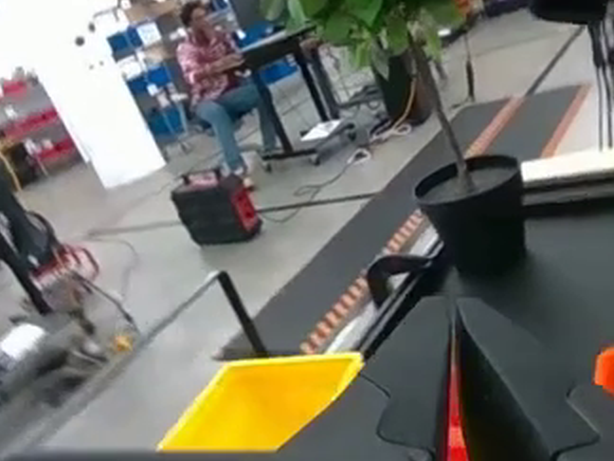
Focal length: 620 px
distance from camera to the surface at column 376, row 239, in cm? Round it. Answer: 293 cm
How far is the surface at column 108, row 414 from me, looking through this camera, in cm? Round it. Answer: 264 cm
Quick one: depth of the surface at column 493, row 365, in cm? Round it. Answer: 8 cm
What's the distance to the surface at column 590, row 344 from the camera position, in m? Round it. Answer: 0.46 m
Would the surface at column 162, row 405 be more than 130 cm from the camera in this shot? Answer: yes
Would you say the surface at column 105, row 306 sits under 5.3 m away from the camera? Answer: yes
